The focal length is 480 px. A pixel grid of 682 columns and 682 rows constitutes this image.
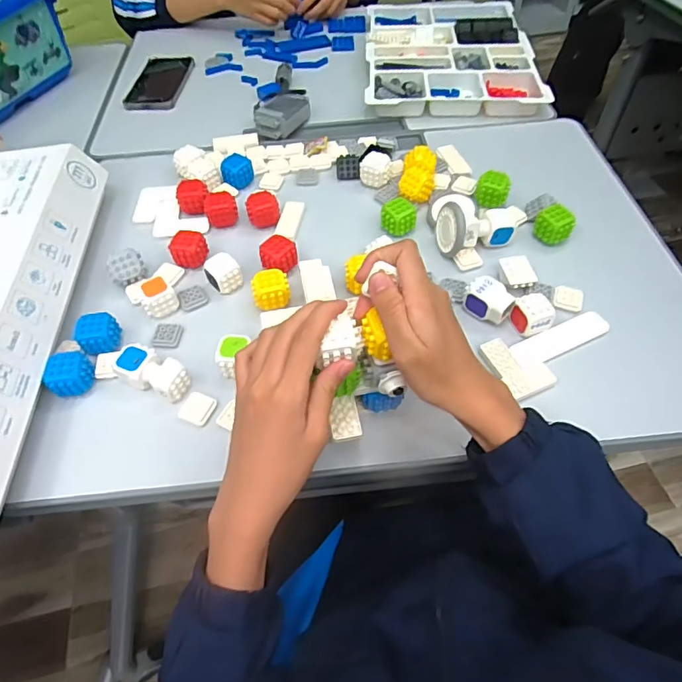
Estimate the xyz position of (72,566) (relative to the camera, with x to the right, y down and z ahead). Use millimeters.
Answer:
(-530, 445, 952)

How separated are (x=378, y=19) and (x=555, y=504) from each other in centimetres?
95.1

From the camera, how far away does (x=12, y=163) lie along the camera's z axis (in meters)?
0.567

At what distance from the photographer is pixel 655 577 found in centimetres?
32.1

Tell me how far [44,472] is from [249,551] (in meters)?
0.227

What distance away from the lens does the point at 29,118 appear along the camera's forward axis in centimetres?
78.3

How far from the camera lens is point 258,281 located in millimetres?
492

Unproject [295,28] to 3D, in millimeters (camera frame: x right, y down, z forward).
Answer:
(-86, -594, 918)

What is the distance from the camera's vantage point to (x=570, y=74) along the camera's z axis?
5.074 feet

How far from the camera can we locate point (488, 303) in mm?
473

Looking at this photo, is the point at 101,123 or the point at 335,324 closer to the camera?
the point at 335,324

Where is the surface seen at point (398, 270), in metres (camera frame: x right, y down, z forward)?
(0.039, -0.048, 0.329)

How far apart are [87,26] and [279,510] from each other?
1.370m

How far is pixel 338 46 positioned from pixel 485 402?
0.801m

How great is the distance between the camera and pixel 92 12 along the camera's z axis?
3.958 ft

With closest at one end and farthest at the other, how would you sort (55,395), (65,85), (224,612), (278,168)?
1. (224,612)
2. (55,395)
3. (278,168)
4. (65,85)

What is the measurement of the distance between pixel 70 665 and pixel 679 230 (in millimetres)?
1821

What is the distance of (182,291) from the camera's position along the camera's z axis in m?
0.523

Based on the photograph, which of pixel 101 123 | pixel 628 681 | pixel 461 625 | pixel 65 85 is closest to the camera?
pixel 628 681

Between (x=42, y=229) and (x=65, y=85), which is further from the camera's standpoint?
(x=65, y=85)

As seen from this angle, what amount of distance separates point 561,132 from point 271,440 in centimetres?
61.0

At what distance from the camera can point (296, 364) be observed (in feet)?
1.048
